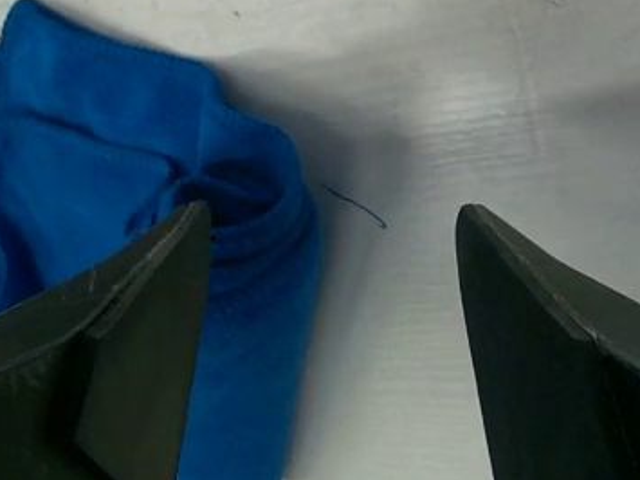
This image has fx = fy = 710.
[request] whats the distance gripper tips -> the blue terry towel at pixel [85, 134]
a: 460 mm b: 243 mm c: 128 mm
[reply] c
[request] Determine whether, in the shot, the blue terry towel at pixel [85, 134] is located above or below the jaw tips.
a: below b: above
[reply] b
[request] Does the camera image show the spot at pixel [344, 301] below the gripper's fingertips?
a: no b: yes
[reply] b
